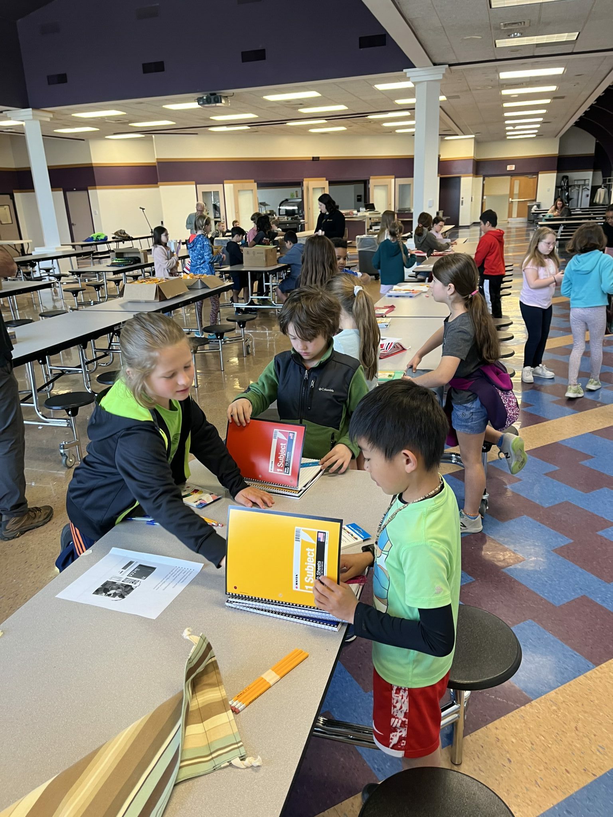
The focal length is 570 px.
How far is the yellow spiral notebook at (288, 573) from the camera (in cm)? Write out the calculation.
Opposite edges: (283, 511), (283, 618)
Physical size: about 25.5 cm
Size in pixels = 618 - 511 = 107 px
Depth = focal length * physical size / size in pixels = 570 * 25.5 / 107 = 135.8 cm
